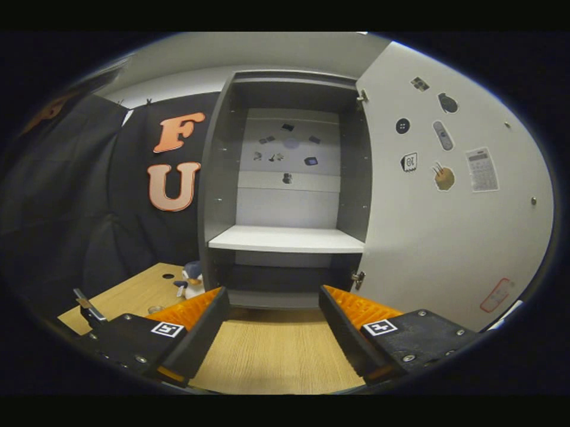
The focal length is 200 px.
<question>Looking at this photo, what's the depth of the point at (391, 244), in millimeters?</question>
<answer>292 millimeters or so.</answer>
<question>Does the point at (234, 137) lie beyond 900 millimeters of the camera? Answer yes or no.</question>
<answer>no</answer>
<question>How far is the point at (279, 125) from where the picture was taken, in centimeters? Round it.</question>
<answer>It's 65 centimeters away.</answer>
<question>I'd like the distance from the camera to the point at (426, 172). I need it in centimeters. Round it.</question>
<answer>20 centimeters from the camera.</answer>
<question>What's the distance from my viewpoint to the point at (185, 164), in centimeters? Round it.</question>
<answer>Looks like 78 centimeters.</answer>
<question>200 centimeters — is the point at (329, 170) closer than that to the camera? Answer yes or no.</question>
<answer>yes</answer>
